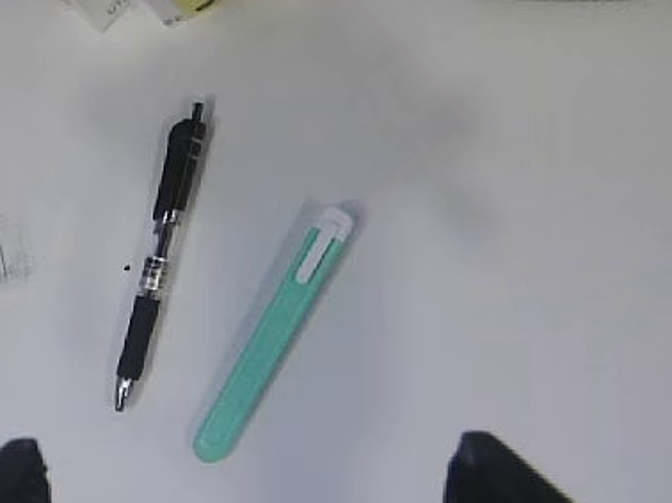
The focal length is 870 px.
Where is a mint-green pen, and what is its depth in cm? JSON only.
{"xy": [322, 246], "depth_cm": 38.1}
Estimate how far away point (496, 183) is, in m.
0.382
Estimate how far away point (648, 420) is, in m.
0.362
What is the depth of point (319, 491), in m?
0.387
